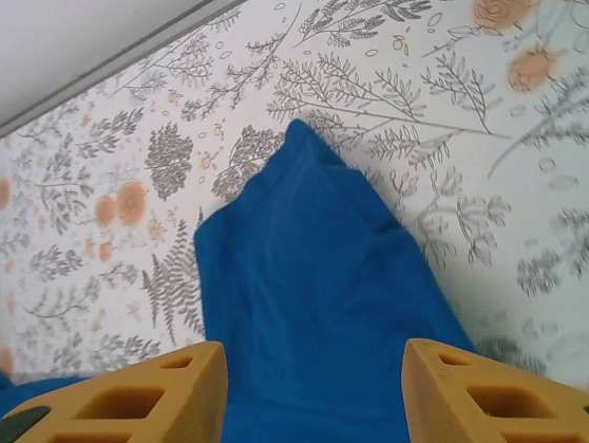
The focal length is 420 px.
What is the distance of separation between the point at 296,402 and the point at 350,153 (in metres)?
0.155

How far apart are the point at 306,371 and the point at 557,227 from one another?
158mm

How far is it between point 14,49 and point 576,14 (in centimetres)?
45.8

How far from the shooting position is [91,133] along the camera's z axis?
41.6 cm

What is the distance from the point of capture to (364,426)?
232 millimetres

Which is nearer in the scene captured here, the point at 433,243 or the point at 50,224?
the point at 433,243

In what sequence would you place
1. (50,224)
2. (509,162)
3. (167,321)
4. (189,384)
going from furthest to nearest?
(50,224) > (167,321) > (509,162) > (189,384)

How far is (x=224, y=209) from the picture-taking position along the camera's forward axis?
29.7 centimetres

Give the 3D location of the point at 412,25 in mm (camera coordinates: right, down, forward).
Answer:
(67, -112, 231)

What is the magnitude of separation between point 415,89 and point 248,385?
0.213 metres

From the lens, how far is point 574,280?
18.4 centimetres

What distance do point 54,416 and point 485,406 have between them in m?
0.070

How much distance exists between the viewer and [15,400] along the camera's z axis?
1.512ft

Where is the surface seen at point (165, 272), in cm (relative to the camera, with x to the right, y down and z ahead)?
(-10.5, 4.1, 34.6)

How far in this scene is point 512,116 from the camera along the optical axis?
0.201m

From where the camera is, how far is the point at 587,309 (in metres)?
0.181

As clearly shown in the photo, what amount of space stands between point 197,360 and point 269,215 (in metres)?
0.189

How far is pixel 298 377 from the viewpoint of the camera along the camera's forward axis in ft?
0.839

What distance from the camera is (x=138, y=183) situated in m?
0.370

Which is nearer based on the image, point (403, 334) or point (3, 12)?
point (403, 334)

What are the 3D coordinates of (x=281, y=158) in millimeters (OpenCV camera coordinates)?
(-8, -42, 273)

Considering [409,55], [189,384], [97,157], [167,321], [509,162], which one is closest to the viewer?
[189,384]
